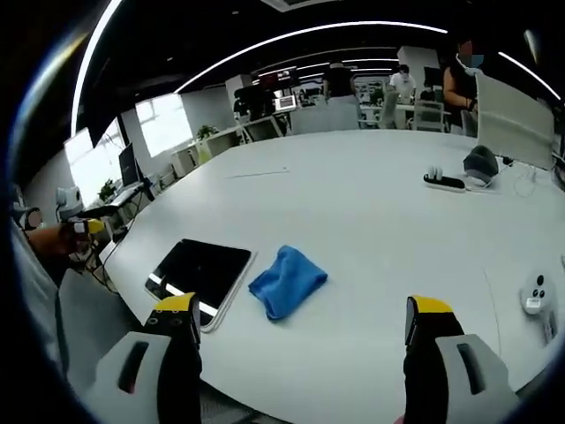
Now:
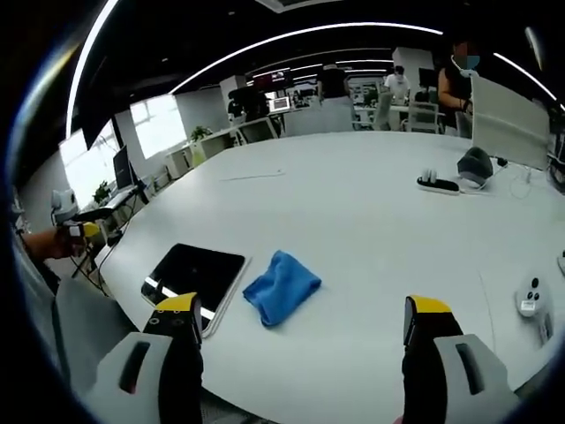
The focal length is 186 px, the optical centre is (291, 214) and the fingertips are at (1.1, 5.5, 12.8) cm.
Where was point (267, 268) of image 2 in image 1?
[273, 262]
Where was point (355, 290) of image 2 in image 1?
[360, 285]
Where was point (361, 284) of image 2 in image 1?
[366, 280]
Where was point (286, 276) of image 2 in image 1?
[292, 270]
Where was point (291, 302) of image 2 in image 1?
[297, 296]
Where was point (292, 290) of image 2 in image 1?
[298, 284]
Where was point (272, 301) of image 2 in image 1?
[277, 295]
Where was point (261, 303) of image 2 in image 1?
[267, 297]
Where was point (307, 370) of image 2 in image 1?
[312, 365]
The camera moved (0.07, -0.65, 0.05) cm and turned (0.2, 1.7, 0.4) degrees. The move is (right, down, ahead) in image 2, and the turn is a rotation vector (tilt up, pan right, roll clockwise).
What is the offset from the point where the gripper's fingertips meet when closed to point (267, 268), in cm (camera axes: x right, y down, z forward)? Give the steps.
Same point in image 1: (273, 262)
Lens distortion: small
Corrected for the turn = (273, 262) rotated by (-0.2, -1.7, -0.4) degrees = (268, 263)
Parallax in y = 263 - 268 = -5 px, too small to triangulate
Estimated depth ≈ 28.5 cm
Right of the camera ≈ -3.8 cm
Down from the camera ≈ 8.4 cm
From the fingertips = (right, down, depth) - fingertips = (-3.8, 8.4, 28.5) - (1.1, 5.5, 12.8) = (-4.9, 2.9, 15.7) cm
If I closed now, would that point be between the fingertips? no
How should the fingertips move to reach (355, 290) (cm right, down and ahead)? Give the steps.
Same point in image 1: (360, 285)
Lens distortion: small
Corrected for the turn = (360, 285) rotated by (-0.2, -1.7, -0.4) degrees = (354, 285)
Parallax in y = 285 - 290 = -5 px, too small to triangulate
Estimated depth ≈ 22.0 cm
Right of the camera ≈ 8.3 cm
Down from the camera ≈ 9.9 cm
From the fingertips = (right, down, depth) - fingertips = (8.3, 9.9, 22.0) - (1.1, 5.5, 12.8) = (7.2, 4.4, 9.2) cm
If I closed now, would that point be between the fingertips? no
